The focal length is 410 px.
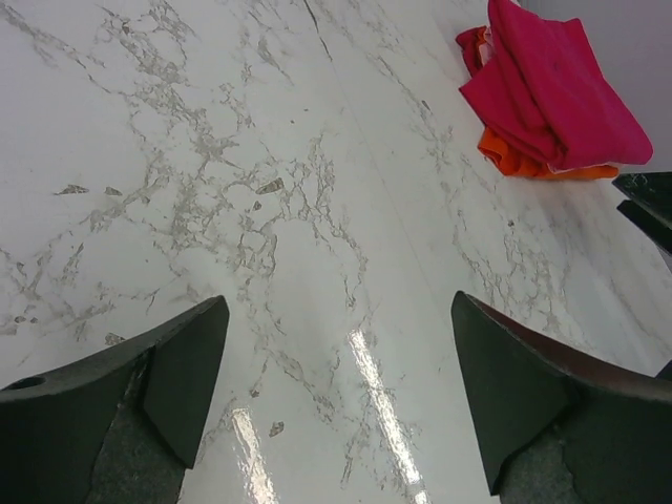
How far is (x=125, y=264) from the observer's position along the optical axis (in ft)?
0.773

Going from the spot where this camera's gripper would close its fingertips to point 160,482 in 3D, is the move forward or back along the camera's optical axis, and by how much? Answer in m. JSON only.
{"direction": "back", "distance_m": 0.053}

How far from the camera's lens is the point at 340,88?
393mm

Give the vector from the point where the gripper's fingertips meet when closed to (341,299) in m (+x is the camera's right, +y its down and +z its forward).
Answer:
(0.002, 0.015, 0.153)

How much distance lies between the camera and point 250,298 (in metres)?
0.266

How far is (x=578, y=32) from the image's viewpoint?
586mm

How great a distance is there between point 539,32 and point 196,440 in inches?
23.05

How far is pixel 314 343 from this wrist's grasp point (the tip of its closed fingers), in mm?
136

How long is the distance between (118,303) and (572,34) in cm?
67.1

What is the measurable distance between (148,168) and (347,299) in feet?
0.531

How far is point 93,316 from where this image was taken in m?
0.217

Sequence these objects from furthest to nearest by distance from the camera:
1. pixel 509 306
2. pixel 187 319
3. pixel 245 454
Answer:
pixel 509 306
pixel 245 454
pixel 187 319

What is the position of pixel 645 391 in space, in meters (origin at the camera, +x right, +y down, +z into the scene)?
(0.053, 0.024, 0.071)

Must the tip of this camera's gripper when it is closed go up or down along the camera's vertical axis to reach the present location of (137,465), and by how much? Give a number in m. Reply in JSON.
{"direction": "down", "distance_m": 0.026}

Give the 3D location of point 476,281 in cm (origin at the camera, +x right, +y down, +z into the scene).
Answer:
(12.7, 2.6, 38.7)

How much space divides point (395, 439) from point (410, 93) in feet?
1.147

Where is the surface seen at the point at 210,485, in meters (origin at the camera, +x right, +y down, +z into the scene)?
(-0.069, 0.122, 0.215)

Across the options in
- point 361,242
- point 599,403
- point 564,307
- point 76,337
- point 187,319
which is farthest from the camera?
point 564,307

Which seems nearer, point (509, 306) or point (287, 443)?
point (287, 443)

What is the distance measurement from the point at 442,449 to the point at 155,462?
0.253 m

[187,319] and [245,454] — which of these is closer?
[187,319]

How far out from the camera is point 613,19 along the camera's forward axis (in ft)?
2.288

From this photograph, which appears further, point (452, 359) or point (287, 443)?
point (452, 359)

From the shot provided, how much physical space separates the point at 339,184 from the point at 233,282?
0.130m

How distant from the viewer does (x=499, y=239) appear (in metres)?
0.432

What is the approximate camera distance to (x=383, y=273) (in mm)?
332

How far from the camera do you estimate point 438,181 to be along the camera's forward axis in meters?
0.416
